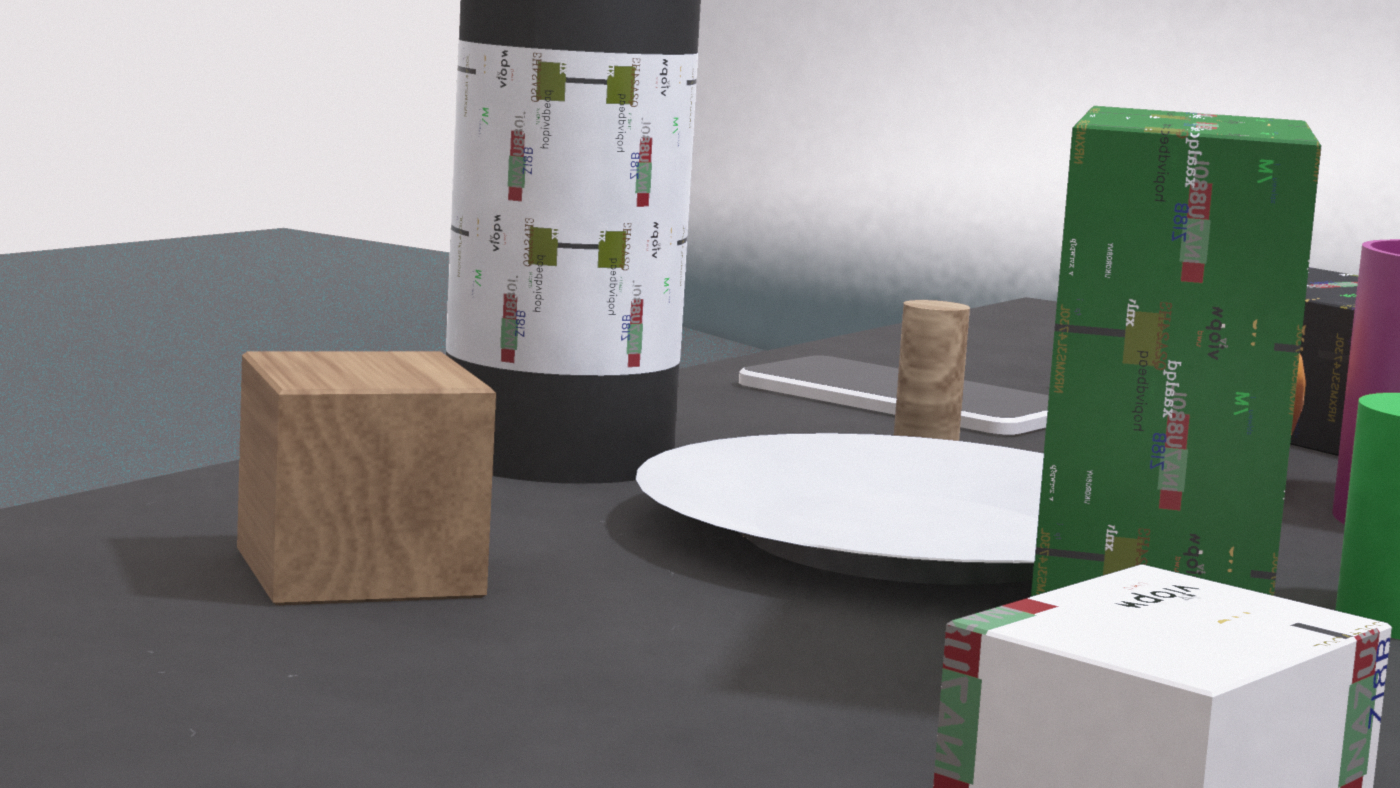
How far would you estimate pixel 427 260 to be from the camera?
21.346 ft

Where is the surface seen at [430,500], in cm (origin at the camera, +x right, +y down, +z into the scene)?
(-7.9, 3.1, 70.1)

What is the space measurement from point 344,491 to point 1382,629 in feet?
0.984

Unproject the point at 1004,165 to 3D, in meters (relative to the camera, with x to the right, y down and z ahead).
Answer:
(0.593, -0.445, 4.687)

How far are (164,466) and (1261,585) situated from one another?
3.417 meters

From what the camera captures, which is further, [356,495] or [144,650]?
[356,495]

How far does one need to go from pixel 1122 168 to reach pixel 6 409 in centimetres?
387.8

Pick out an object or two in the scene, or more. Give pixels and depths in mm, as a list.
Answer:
- box (1176,346): 612 mm
- cylinder (931,369): 923 mm

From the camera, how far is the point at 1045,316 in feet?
4.471

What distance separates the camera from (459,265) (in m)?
0.878

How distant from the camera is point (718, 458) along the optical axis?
2.823 feet

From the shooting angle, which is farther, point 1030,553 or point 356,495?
point 1030,553

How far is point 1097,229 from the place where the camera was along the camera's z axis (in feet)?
2.004

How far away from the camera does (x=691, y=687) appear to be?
2.098ft

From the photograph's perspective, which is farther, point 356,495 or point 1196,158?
point 356,495

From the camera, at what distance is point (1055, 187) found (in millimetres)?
4573

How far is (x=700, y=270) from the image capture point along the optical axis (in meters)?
5.563

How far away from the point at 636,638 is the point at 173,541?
0.167 meters
